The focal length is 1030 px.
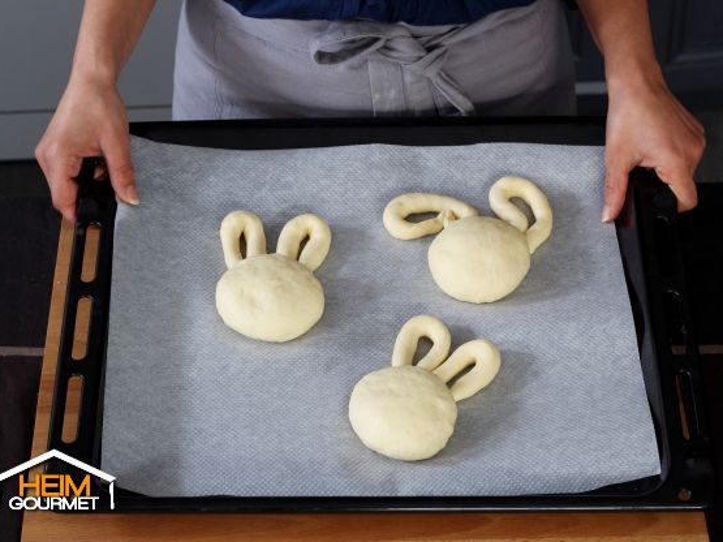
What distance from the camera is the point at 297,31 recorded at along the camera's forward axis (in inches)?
43.9

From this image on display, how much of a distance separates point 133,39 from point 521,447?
61 centimetres

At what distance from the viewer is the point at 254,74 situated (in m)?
1.17

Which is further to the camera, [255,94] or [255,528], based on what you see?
[255,94]

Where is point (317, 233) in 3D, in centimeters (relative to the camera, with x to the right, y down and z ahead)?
(-5, -4, 106)

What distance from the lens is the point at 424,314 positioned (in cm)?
103

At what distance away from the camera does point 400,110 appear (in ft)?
3.77

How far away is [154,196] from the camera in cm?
109

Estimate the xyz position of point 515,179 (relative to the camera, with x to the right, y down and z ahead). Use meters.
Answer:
(0.16, -0.10, 1.09)

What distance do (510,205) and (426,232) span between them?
94 mm

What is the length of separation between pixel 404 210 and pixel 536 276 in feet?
0.50

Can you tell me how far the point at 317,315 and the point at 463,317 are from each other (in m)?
0.15

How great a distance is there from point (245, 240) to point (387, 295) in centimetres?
18

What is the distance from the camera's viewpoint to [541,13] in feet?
3.81

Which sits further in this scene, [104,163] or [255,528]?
[104,163]

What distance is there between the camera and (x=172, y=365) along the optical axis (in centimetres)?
98

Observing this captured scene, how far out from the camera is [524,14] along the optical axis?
114 cm

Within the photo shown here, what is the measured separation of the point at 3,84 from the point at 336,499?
1.31 m

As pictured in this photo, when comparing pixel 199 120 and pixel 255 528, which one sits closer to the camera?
pixel 255 528

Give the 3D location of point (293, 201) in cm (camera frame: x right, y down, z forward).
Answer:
(-7, -7, 110)

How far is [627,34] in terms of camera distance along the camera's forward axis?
1121mm
